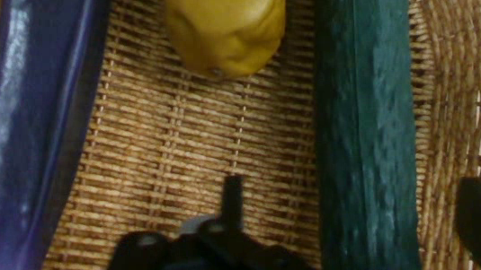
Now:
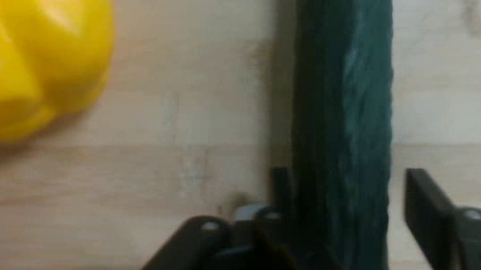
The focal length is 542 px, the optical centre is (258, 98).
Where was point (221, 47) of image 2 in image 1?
out of view
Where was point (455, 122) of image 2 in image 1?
out of view
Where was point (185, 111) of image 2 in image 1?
out of view
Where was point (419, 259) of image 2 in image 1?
out of view
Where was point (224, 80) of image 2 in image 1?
out of view
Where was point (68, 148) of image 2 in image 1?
out of view
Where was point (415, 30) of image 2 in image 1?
out of view
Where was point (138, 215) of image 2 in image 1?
out of view
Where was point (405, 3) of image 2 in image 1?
out of view
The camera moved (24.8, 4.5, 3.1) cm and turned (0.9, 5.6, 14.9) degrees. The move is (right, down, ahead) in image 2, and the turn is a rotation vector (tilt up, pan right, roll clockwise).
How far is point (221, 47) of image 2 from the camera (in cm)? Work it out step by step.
Same point in image 1: out of view, so can't triangulate
Depth ≈ 23.5 cm
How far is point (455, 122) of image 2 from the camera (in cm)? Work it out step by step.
Same point in image 1: out of view, so can't triangulate
Depth ≈ 23.5 cm
